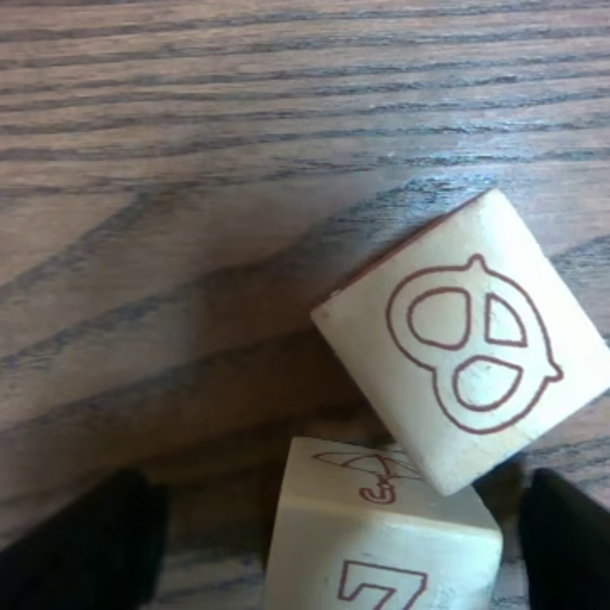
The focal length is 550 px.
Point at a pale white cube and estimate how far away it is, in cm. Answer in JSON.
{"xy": [383, 548], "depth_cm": 7.2}
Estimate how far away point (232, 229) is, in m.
0.100
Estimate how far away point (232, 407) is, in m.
0.102
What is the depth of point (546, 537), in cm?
7.8
